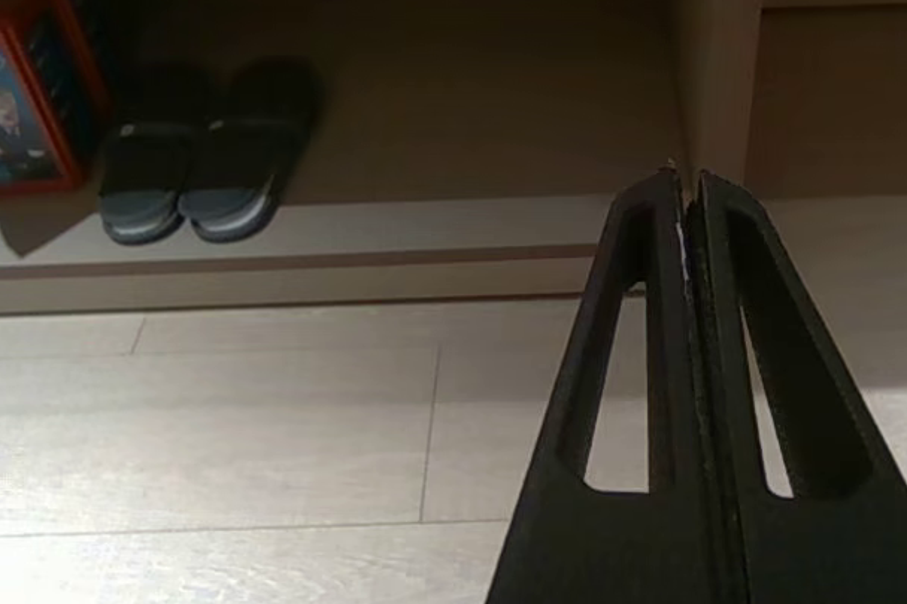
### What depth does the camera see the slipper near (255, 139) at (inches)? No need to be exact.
Maybe 40 in.

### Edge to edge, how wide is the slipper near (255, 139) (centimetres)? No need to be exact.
Something like 10 cm.

